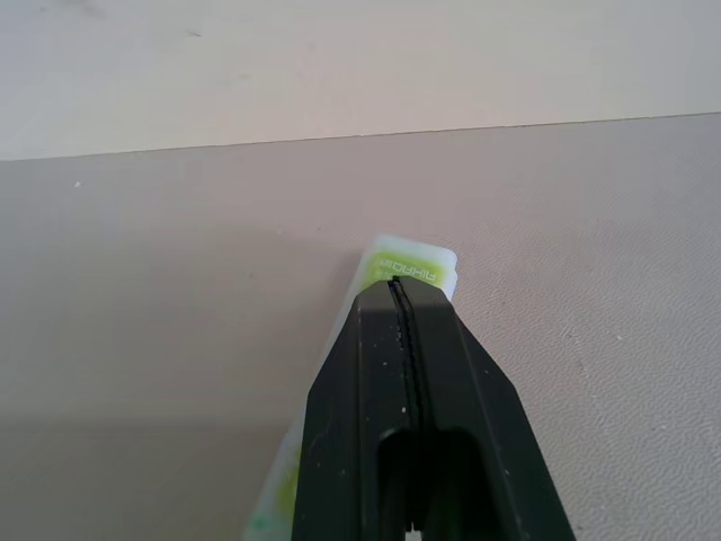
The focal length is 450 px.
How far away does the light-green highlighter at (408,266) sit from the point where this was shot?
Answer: Around 108 millimetres.
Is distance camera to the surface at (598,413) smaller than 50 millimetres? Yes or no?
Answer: No.
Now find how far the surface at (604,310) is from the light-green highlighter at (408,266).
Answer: Around 49 millimetres.
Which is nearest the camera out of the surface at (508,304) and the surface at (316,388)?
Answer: The surface at (316,388).
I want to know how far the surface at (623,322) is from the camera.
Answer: Around 104 millimetres.
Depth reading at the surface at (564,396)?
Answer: Around 93 millimetres.
